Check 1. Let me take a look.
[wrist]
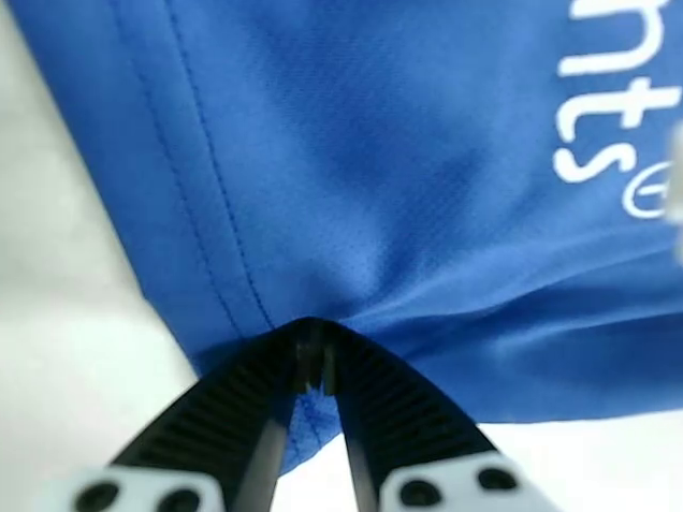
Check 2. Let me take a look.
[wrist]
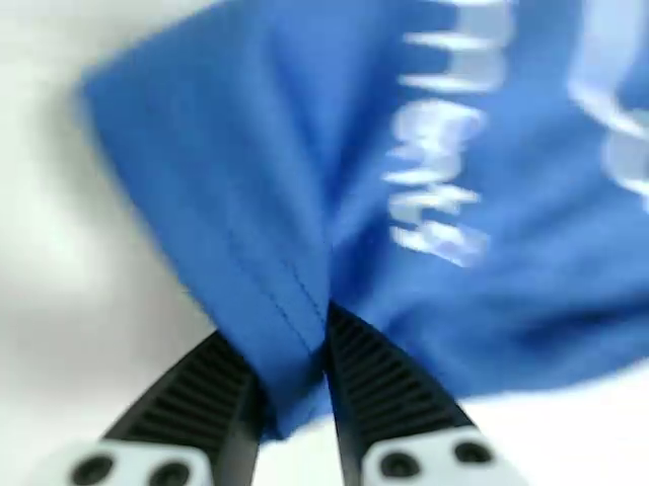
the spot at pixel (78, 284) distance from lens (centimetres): 14.7
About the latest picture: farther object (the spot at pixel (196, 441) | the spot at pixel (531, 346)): spot at pixel (531, 346)
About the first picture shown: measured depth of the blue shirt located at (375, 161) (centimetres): 10.8
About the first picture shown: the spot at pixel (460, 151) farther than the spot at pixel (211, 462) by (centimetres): 2.7
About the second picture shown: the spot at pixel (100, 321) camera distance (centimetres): 15.5
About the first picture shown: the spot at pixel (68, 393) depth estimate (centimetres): 12.8
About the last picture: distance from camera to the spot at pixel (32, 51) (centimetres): 11.3
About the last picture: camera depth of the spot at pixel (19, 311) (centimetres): 15.1
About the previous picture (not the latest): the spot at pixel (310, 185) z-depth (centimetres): 10.7
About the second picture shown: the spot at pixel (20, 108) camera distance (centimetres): 11.9
